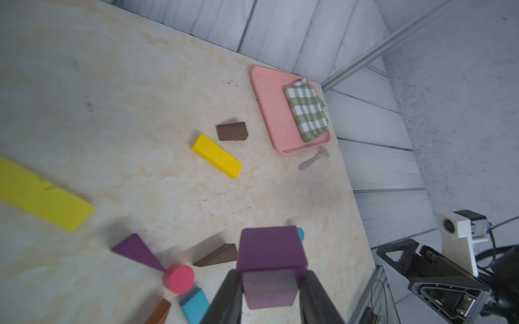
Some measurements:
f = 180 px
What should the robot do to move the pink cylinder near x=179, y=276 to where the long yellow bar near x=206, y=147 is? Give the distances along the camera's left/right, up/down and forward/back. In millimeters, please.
7 right, then 157 up, then 82 forward

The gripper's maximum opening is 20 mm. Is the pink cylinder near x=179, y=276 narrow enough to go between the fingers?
No.

